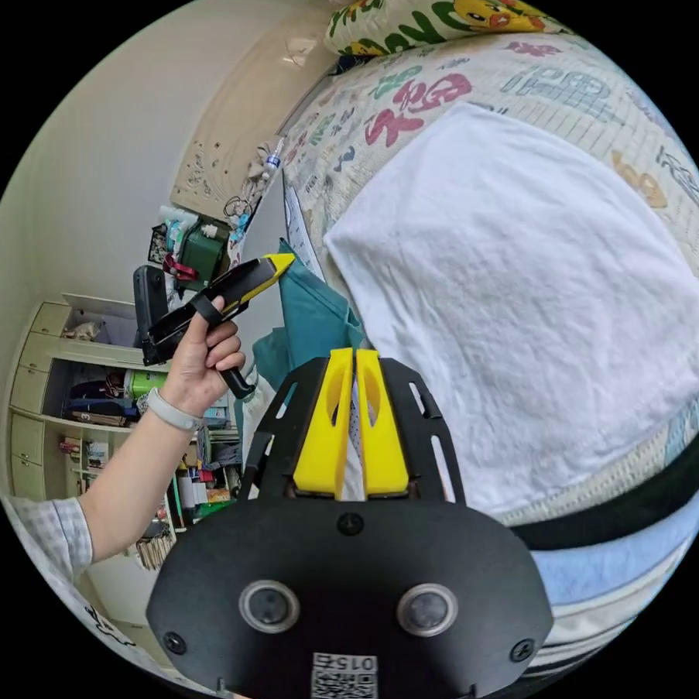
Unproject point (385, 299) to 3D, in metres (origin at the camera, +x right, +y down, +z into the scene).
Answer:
(0.042, -0.060, 0.255)

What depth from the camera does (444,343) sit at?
0.645 feet

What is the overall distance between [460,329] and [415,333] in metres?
0.052

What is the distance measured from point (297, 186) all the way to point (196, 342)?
2.225 ft

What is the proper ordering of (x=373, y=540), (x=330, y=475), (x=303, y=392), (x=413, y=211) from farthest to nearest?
1. (x=413, y=211)
2. (x=303, y=392)
3. (x=330, y=475)
4. (x=373, y=540)

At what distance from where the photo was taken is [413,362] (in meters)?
0.221

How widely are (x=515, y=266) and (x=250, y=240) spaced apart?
1.180 meters

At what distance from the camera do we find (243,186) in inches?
47.31

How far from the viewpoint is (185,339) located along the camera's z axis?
7.32 inches

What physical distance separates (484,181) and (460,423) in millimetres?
235

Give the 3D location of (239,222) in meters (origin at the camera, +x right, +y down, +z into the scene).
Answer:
(-0.732, -0.844, 1.207)

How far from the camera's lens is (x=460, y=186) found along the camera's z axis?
0.554 feet

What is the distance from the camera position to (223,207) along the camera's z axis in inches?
56.94

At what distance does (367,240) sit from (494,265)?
0.166 metres

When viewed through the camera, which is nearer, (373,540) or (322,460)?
(373,540)

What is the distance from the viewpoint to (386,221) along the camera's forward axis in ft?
0.788

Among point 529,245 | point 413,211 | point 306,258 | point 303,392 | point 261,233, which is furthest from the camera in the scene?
point 261,233

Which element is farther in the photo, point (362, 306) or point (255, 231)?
point (255, 231)

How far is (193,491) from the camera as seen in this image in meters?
1.650

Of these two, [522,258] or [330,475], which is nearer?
[330,475]

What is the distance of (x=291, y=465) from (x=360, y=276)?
0.863ft

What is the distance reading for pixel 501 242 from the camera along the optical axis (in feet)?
0.470

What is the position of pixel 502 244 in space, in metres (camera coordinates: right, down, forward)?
(0.127, -0.088, 0.143)
